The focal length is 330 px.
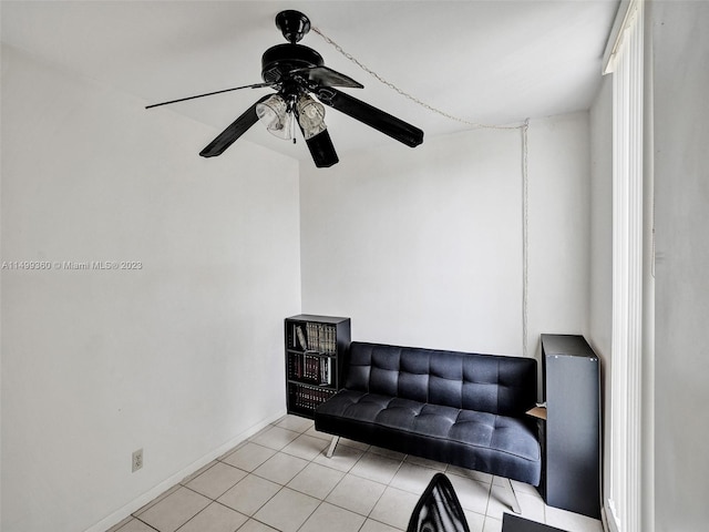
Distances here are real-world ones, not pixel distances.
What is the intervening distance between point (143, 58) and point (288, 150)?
5.30 feet

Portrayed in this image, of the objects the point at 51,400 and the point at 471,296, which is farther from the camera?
the point at 471,296

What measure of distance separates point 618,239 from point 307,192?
2.74 meters

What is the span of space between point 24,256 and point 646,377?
2758mm

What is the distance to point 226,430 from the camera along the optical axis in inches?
109

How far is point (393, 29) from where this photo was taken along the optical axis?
151 cm

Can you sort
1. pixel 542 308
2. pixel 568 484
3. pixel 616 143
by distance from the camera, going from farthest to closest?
pixel 542 308
pixel 568 484
pixel 616 143

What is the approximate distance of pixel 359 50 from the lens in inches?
65.7

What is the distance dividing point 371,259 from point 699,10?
2765 millimetres

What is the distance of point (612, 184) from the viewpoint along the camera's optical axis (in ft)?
5.77

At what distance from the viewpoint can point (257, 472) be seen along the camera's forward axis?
8.05 ft

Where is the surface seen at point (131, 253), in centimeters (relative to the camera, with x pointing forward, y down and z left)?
(212, -8, 142)

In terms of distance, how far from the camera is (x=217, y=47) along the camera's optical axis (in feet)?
5.30

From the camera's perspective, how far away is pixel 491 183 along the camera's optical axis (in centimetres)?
272

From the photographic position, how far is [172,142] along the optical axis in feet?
7.72

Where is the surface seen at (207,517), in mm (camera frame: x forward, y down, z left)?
(2033, 1535, 898)

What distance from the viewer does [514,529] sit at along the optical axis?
3.69 ft

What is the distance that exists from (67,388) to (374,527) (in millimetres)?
1888

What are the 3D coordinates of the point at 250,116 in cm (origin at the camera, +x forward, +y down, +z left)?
(145, -65, 45)

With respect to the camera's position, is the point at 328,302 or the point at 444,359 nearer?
the point at 444,359

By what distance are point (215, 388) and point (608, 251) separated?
2868 millimetres

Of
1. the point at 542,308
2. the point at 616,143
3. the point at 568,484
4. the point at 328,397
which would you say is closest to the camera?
the point at 616,143
